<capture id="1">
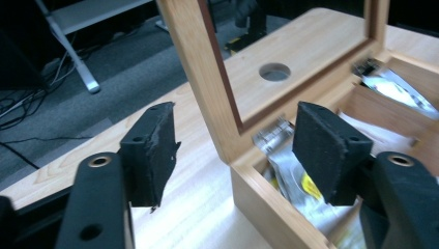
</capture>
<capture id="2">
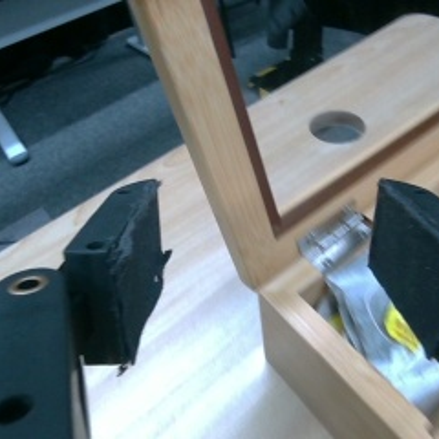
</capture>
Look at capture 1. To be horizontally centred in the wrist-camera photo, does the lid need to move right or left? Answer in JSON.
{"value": "left"}
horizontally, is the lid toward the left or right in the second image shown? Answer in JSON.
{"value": "right"}
